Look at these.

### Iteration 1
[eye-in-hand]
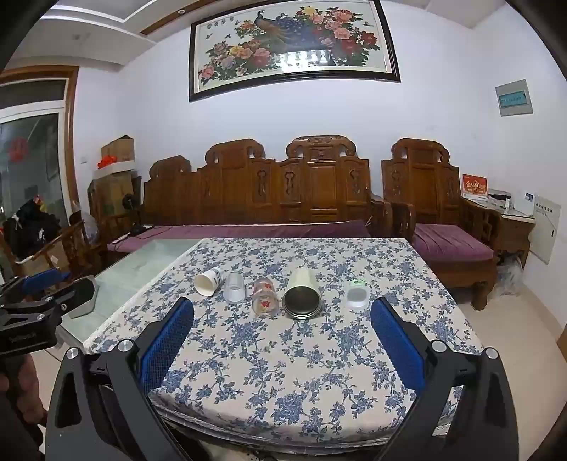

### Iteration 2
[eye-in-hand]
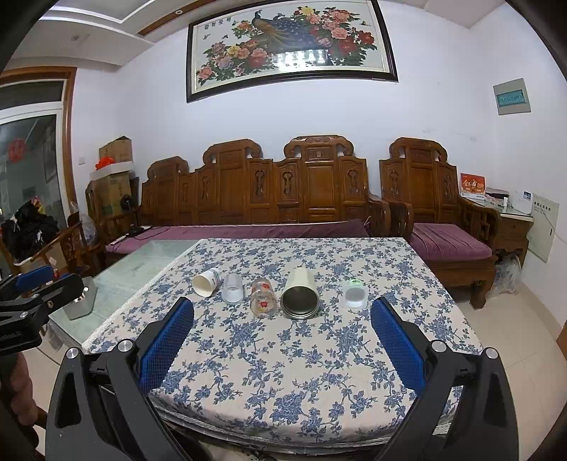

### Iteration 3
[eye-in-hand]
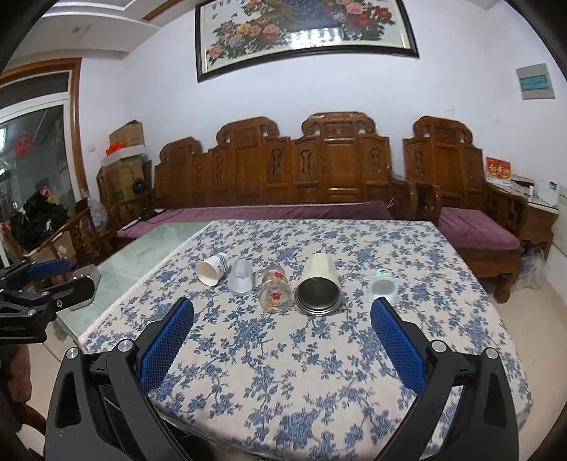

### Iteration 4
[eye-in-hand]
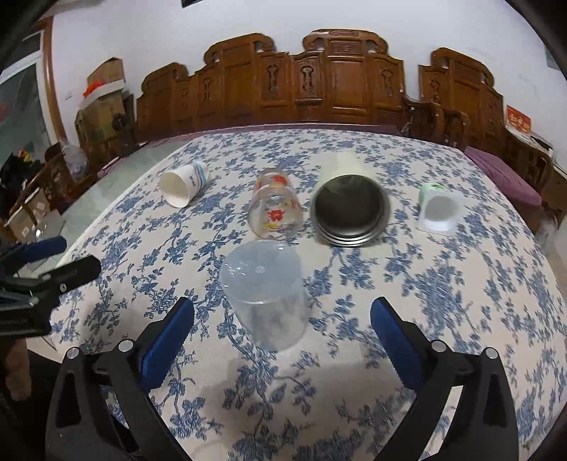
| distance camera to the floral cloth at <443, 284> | 19.5cm. |
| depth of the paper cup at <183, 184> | 33.4cm. |
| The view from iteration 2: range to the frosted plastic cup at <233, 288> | 58.5cm. |
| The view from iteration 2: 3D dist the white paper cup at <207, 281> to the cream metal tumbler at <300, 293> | 26.6cm. |
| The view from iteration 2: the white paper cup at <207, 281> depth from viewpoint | 58.6cm. |
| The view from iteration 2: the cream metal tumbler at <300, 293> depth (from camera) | 51.0cm. |
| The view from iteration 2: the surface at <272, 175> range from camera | 162.1cm. |
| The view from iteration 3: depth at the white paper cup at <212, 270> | 52.5cm. |
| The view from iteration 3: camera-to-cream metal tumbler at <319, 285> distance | 43.0cm. |
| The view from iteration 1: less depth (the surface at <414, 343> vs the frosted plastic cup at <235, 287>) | The surface at <414, 343>. |
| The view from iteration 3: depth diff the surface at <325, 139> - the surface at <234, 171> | -24.3cm. |
